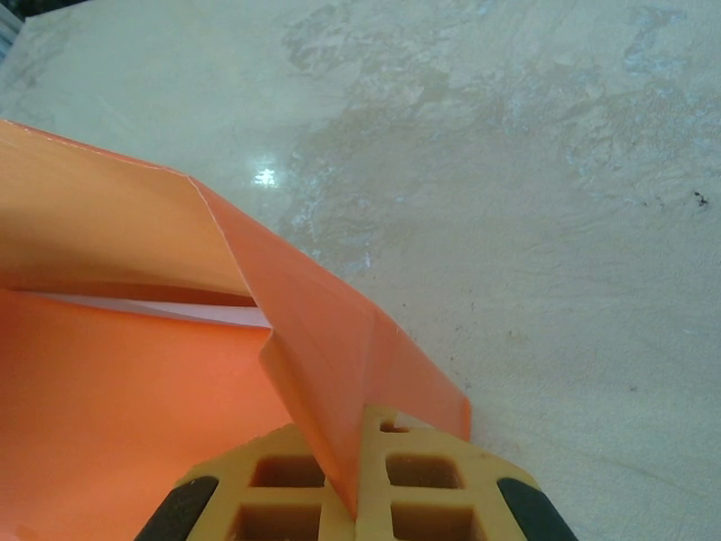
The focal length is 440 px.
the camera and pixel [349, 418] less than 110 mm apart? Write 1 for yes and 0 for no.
1
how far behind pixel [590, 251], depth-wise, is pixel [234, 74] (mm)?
168 mm
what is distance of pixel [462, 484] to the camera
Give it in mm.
64 mm
